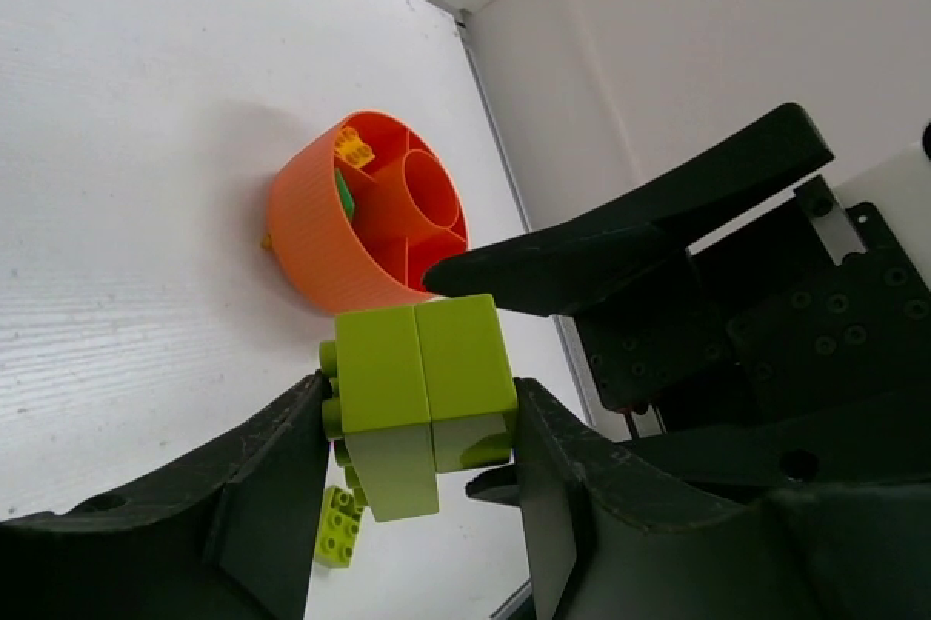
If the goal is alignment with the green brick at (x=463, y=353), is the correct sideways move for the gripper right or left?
Right
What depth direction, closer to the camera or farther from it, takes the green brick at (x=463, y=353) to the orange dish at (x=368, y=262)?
Farther
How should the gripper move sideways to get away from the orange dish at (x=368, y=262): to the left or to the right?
Right
